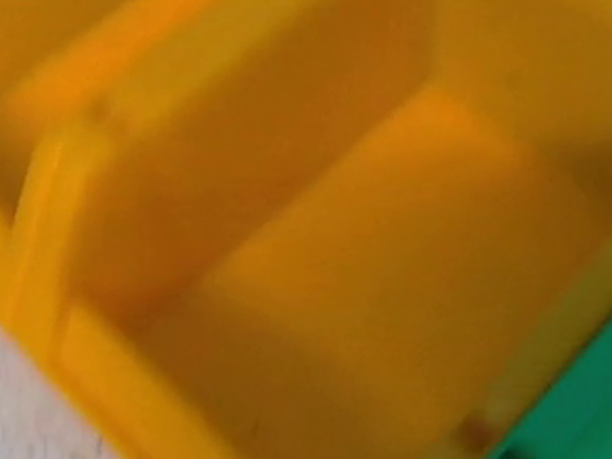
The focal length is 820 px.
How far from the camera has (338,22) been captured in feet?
0.772

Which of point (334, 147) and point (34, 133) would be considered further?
point (34, 133)

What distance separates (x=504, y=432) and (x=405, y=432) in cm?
7.9

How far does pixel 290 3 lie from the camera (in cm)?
22.1

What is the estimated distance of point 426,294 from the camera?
260mm

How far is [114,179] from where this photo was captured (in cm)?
20.8

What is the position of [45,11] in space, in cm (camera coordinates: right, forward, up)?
(-9.8, 31.0, 8.2)

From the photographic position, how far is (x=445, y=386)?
245 mm

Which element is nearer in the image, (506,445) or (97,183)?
(506,445)

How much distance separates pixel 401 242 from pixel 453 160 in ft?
0.120

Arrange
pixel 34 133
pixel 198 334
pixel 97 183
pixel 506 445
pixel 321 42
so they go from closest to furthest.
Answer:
1. pixel 506 445
2. pixel 97 183
3. pixel 321 42
4. pixel 198 334
5. pixel 34 133

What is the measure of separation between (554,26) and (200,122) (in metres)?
0.104

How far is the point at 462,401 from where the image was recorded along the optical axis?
242 mm

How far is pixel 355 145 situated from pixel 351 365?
0.080m

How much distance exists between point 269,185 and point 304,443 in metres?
0.081

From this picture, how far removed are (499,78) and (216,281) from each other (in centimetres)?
11.3

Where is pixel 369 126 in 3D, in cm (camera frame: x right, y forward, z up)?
(2.2, 28.7, 3.6)

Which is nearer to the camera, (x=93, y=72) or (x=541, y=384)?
(x=541, y=384)

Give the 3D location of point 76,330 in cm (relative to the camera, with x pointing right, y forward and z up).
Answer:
(-6.2, 22.0, -2.7)

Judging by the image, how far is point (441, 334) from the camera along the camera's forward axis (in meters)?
0.253

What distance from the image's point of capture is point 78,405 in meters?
0.221

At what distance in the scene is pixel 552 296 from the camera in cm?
25.6

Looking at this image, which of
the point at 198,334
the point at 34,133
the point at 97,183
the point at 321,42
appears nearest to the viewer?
the point at 97,183
